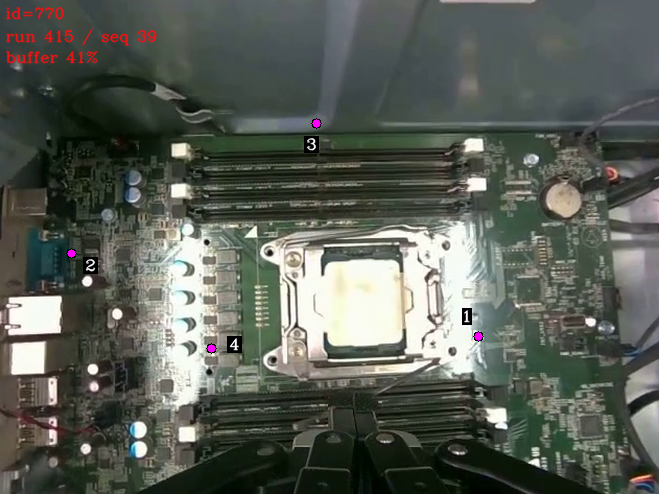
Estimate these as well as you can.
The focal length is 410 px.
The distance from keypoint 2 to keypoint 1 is 219 mm.
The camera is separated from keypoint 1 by 222 mm.
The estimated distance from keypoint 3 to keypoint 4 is 130 mm.
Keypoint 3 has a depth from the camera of 220 mm.
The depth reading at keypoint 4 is 211 mm.
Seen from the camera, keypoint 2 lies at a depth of 211 mm.
